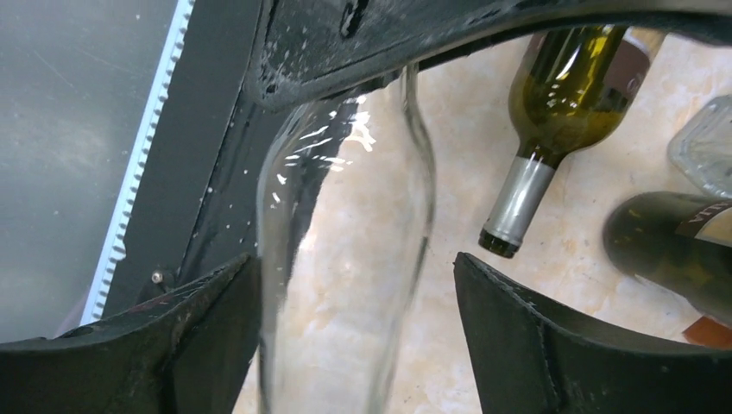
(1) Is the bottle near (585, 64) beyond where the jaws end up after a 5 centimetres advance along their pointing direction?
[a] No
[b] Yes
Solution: [b] Yes
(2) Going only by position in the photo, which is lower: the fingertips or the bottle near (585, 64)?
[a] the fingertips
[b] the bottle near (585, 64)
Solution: [a] the fingertips
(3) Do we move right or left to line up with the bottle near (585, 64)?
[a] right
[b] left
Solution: [a] right
